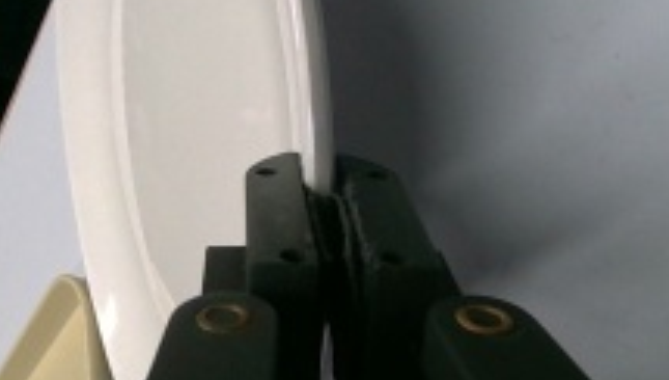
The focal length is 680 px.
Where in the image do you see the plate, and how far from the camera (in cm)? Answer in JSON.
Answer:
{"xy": [175, 48], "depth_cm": 20.9}

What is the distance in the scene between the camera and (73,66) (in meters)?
0.26

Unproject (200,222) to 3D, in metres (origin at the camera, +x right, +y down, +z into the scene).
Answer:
(-0.040, 0.010, 0.197)

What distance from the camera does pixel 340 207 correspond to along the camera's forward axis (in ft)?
0.32

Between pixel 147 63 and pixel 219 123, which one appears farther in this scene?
pixel 147 63

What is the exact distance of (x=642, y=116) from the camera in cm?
11.0

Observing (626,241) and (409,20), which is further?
(409,20)

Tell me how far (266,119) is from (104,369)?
12.3cm

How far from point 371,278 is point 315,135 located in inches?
1.06

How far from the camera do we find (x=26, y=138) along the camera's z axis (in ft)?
1.44

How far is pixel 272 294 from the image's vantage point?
0.08 meters

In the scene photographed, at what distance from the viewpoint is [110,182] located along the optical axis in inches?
9.78

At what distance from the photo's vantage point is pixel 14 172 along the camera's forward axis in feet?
1.48

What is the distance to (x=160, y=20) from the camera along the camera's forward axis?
0.21 meters

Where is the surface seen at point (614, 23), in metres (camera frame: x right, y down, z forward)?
(0.046, -0.027, 0.117)

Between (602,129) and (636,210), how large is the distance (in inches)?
0.59

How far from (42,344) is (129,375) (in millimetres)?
111
